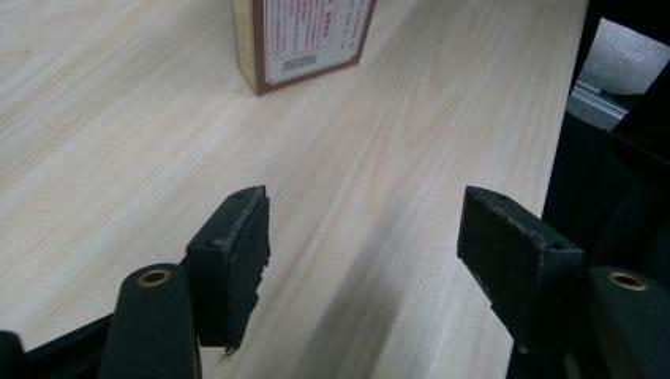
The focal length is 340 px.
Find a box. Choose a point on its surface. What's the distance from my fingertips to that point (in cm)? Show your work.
Where the fingertips would meet: at (364, 212), depth ≈ 11.4 cm
Box: at (299, 35), depth ≈ 14.7 cm
Forward = object depth − fingertip depth = 14.7 − 11.4 = 3.3 cm
Right of the fingertips ≈ -2.5 cm
Down from the fingertips ≈ -7.4 cm
Distance = √(forward² + right² + down²) = √(3.3² + (-2.5)² + (-7.4)²) = 8.5 cm
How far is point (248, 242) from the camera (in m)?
0.079
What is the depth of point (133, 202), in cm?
13.1
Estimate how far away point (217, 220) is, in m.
0.078
